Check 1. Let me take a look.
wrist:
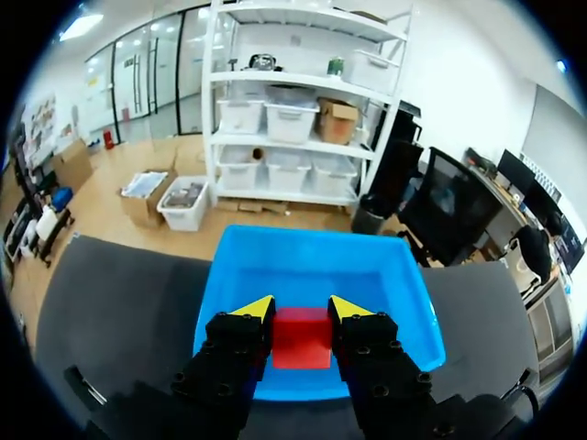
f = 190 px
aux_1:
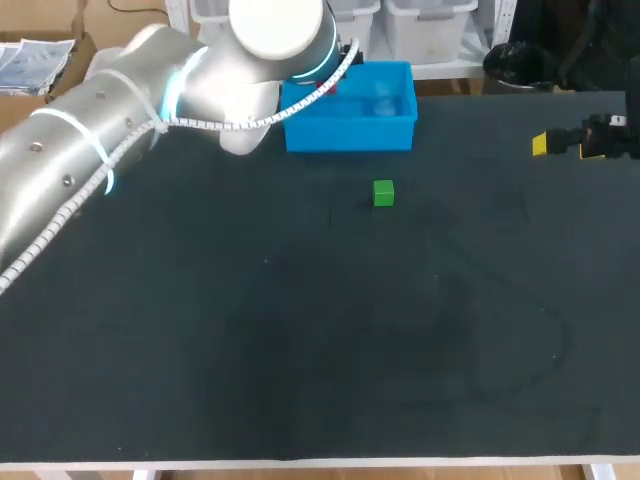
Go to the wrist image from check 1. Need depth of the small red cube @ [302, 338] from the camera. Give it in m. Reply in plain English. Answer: From the lens, the small red cube @ [302, 338] is about 0.09 metres away.
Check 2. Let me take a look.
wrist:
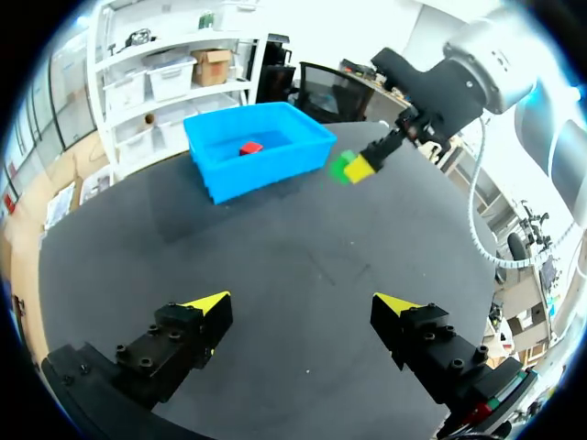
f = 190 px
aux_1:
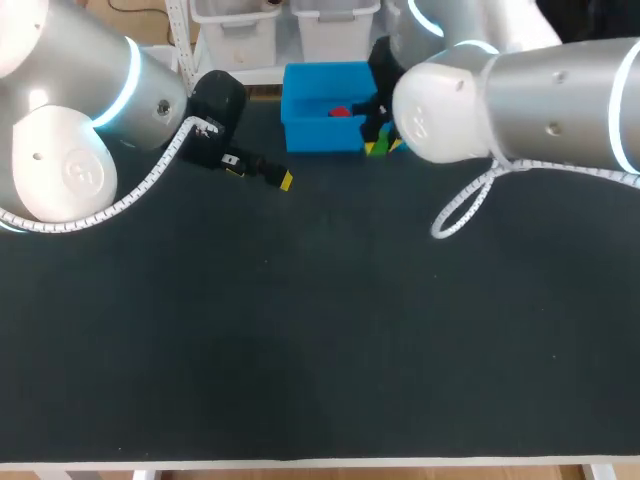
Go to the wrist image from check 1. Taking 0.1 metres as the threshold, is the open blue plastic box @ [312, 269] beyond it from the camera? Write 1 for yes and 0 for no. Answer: 1
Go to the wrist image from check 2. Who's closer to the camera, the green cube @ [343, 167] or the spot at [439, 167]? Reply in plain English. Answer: When the green cube @ [343, 167] and the spot at [439, 167] are compared by distance to the camera, the closer is the green cube @ [343, 167].
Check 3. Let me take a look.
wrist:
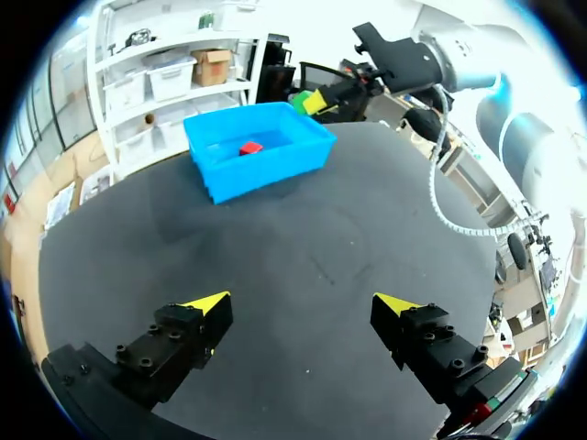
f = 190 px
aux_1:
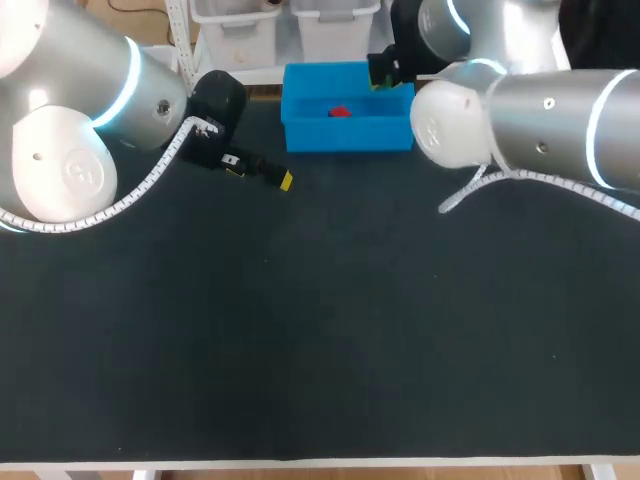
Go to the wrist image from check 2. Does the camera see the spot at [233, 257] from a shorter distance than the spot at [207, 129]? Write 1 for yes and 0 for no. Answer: 1
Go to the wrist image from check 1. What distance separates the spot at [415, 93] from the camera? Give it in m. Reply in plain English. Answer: The camera is separated from the spot at [415, 93] by 1.26 metres.
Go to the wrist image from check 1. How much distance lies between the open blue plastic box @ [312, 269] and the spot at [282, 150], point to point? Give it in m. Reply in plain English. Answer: A string stretched from the open blue plastic box @ [312, 269] to the spot at [282, 150] would measure 1.22 metres.
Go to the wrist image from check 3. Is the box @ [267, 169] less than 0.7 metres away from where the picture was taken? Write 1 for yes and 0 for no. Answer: 1
